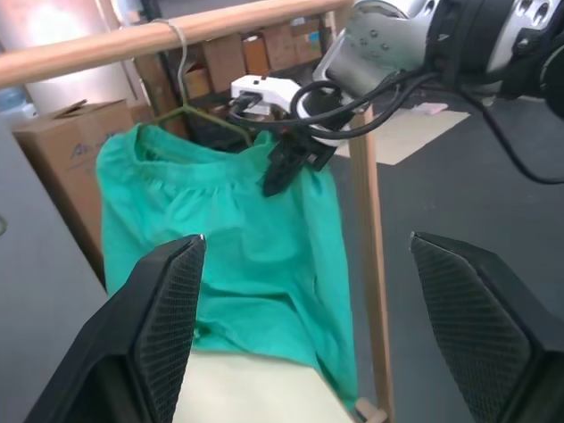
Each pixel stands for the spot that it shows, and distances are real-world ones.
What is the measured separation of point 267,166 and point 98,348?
0.322m

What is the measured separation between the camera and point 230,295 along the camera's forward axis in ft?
1.346

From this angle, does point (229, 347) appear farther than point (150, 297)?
Yes

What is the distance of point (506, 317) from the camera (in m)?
0.065

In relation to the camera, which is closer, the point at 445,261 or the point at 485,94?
the point at 445,261

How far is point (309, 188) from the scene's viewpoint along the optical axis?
0.345 metres

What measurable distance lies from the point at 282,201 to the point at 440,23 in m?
0.218

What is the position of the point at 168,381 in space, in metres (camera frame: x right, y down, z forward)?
(-0.024, 0.035, 0.072)

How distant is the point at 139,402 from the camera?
0.063 m

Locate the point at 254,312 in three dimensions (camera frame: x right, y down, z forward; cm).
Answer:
(-3.0, 11.2, 38.6)

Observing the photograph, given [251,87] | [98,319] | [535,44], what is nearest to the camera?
[98,319]

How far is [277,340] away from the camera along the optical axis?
1.161 ft

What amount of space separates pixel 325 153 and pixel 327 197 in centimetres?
4.4

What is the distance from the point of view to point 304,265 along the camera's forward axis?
391mm

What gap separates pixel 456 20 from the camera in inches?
8.86

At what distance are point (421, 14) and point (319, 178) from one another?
0.159 meters

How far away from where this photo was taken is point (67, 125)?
100.3 cm
